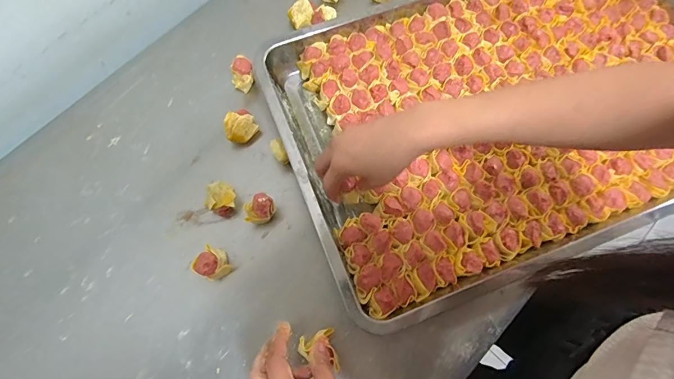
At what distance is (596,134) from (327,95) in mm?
301

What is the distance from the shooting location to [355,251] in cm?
43.0

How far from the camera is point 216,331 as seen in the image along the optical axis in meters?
0.443

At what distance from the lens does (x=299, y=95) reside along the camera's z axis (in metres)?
0.523

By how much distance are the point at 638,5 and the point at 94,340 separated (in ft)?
2.746

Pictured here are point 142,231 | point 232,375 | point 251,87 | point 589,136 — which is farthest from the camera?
point 251,87

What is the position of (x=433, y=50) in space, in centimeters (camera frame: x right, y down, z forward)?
(13.0, -18.9, 50.7)

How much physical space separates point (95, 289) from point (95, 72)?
0.303 m

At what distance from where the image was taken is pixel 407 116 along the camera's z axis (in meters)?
0.341

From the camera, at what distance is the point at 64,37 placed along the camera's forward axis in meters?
0.494

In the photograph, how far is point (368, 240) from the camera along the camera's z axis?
1.426 ft

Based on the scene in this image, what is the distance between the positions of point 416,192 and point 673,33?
0.434 m

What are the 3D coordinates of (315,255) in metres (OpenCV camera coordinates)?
(-0.027, 0.084, 0.479)

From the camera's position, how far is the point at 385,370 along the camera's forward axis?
1.417ft

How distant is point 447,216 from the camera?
44.6 cm

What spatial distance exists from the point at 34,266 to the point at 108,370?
162mm

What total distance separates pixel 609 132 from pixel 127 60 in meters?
0.601

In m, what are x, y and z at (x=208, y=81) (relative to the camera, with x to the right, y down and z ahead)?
(-0.181, -0.153, 0.528)

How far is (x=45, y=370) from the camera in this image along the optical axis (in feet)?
1.407

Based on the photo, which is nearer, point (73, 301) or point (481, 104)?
point (481, 104)

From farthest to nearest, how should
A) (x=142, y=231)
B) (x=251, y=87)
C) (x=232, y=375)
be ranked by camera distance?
(x=251, y=87) → (x=142, y=231) → (x=232, y=375)

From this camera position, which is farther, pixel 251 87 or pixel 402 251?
pixel 251 87

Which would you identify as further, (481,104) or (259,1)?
(259,1)
